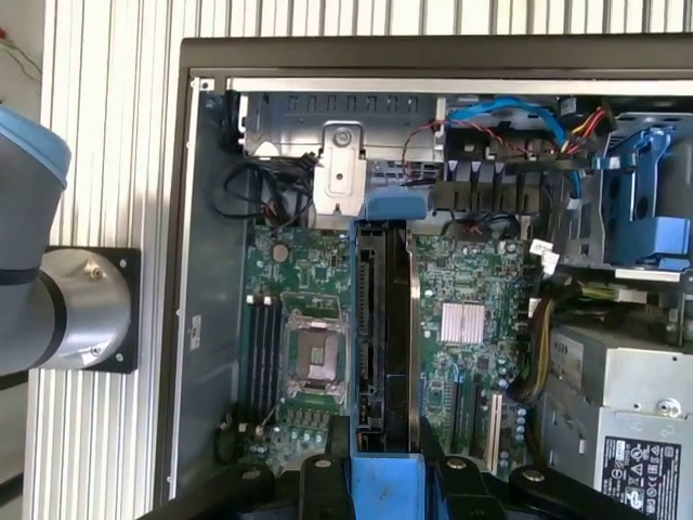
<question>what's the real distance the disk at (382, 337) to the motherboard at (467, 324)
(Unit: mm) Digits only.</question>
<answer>374</answer>
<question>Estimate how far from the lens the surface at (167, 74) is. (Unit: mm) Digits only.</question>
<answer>537</answer>
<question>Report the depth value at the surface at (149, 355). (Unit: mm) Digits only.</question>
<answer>542</answer>
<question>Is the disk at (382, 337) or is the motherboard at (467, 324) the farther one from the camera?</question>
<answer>motherboard</answer>
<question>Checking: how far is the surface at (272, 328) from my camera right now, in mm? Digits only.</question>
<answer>495</answer>
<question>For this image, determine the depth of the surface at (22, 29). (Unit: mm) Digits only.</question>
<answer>1354</answer>
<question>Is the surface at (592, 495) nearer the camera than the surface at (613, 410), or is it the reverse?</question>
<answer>surface at (592, 495)</answer>
